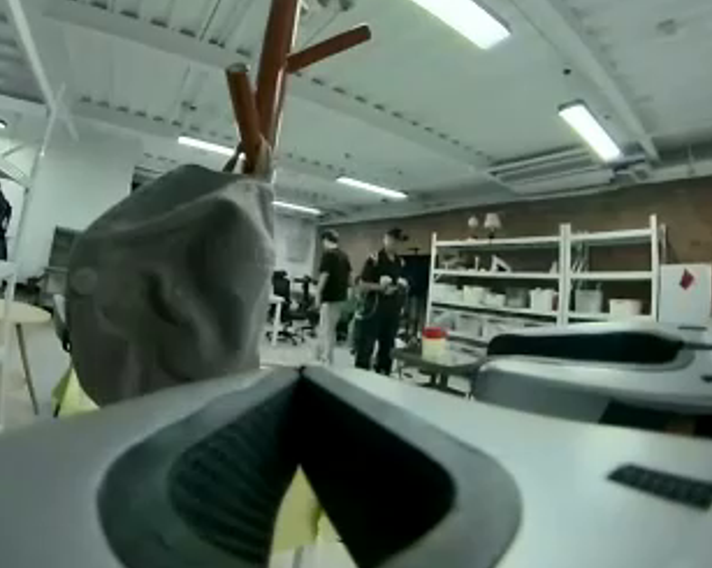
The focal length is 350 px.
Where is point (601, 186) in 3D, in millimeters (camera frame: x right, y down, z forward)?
(2964, -1003, 3755)

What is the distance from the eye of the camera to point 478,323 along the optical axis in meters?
4.425

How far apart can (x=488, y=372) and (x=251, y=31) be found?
2624 millimetres

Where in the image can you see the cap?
(168,293)

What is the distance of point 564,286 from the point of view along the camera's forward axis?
142.98 inches

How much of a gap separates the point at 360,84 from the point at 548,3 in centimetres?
165.0

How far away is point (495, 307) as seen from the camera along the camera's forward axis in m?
4.301

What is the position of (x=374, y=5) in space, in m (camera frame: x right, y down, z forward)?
(0.176, -1.631, 1.675)

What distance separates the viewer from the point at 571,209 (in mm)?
3998

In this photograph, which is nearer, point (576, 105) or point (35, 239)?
point (576, 105)

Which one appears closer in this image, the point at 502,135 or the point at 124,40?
the point at 124,40

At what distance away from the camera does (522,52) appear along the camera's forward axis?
2.017 metres

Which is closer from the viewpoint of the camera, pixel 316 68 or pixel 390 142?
pixel 316 68

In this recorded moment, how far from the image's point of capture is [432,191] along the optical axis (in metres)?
4.830

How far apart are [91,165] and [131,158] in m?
0.541

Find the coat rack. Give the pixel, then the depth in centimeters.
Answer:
[272,24], 27.2 centimeters

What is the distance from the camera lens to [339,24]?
185.6cm

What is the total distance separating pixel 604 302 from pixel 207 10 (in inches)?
177.96

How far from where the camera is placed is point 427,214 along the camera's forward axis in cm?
497.3
